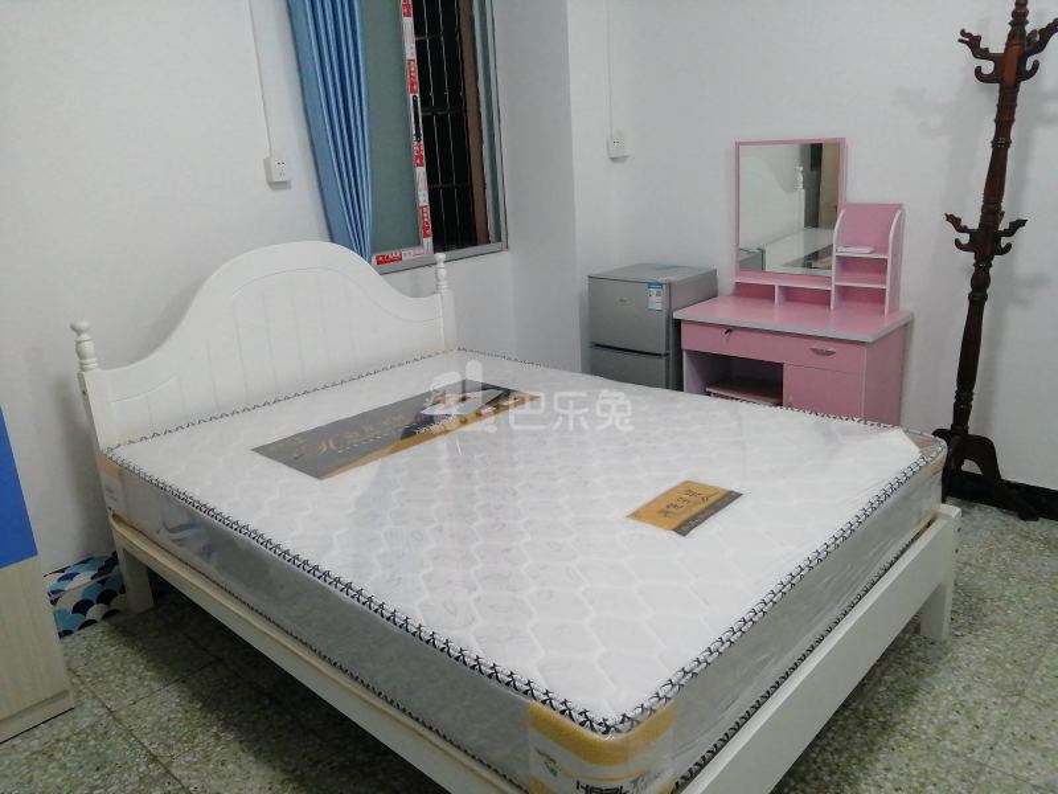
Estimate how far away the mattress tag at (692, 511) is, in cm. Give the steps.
Edge pixels: (628, 516), (742, 494)
Physical size ≈ 27.0 cm
Size in the image = sqrt((742 - 628)^2 + (516 - 494)^2) = 116 px
Focal length ≈ 790 px
Distance from the camera = focal length * physical size / size in the image = 790 * 27.0 / 116 = 183.9 cm
